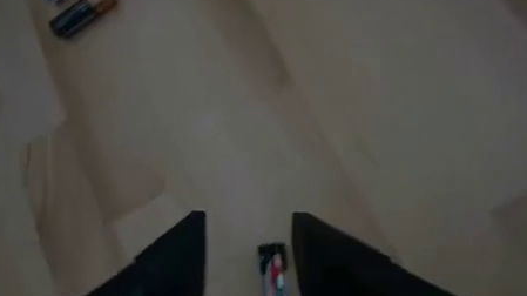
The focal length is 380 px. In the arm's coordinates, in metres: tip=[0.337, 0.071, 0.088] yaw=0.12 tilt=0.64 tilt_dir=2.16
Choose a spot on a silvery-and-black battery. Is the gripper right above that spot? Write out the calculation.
Silvery-and-black battery: at (272, 251)
Spot straight below the gripper: (295, 228)
Gap right in the image ~ -0.011 m
Gap up in the image ~ -0.012 m
Image right, in the arm's axes = (cos(yaw), sin(yaw)) = (cos(0.12), sin(0.12)) = (0.993, 0.120)
Image up, in the arm's axes = (-sin(yaw), cos(yaw)) = (-0.120, 0.993)
Move = gap right * image right + gap up * image up = -0.011 * (0.993, 0.120) + (-0.012) * (-0.120, 0.993) = (-0.009, -0.013) m
Goal = tip + move = (0.337, 0.071) + (-0.009, -0.013) = (0.328, 0.058) m
Length of the move = sqrt((-0.009)**2 + (-0.013)**2) = 0.016 m
Lined up (within 0.02 m)? 0.016 < 0.02, so yes
